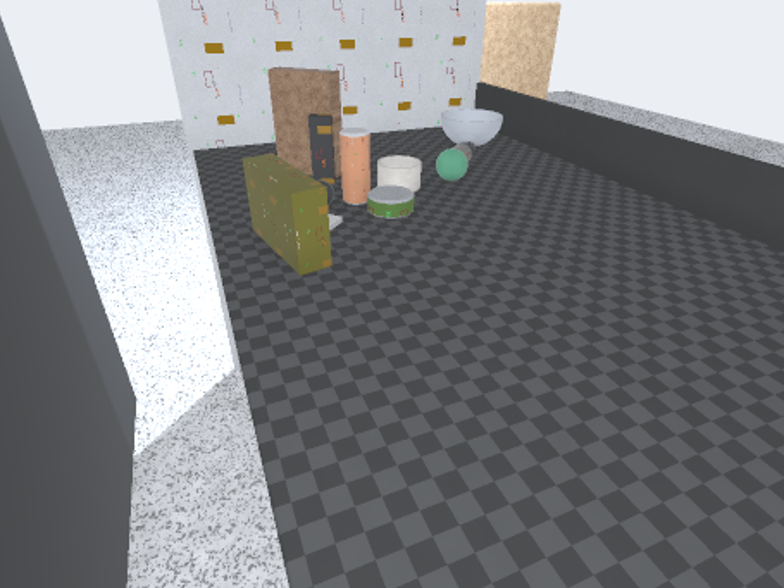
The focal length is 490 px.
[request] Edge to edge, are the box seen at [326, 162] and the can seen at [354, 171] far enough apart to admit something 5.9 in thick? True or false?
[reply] false
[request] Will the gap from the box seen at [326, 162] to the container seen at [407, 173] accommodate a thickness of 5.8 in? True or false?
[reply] false
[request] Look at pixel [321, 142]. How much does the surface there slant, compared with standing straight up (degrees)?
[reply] 0
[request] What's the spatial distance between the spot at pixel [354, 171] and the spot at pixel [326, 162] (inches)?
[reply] 5.5
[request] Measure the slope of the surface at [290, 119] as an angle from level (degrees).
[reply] 90
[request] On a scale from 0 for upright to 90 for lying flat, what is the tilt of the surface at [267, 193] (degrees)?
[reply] 0
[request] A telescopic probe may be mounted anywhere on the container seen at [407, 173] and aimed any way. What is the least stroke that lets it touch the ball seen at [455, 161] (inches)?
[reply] 1.7
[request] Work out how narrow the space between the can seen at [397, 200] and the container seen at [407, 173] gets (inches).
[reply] 1.7
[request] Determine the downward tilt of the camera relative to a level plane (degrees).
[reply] 32
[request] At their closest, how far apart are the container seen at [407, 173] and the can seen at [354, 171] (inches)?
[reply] 1.7
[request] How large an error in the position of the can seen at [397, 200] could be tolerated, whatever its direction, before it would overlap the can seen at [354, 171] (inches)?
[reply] 0.5
